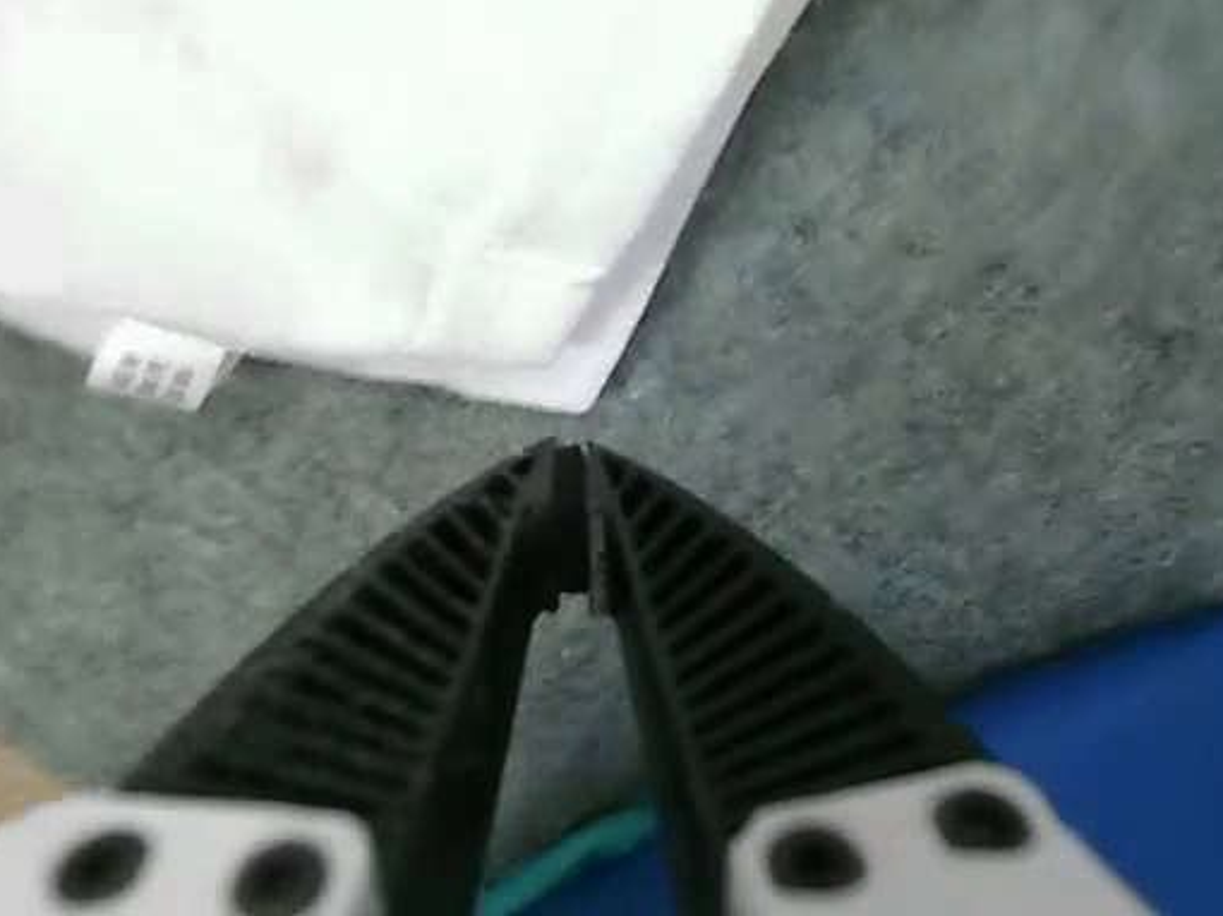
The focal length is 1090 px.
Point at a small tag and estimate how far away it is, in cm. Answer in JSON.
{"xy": [145, 363], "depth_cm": 15.1}
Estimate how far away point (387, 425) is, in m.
0.166
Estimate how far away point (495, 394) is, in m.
0.163
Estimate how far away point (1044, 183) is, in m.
0.157
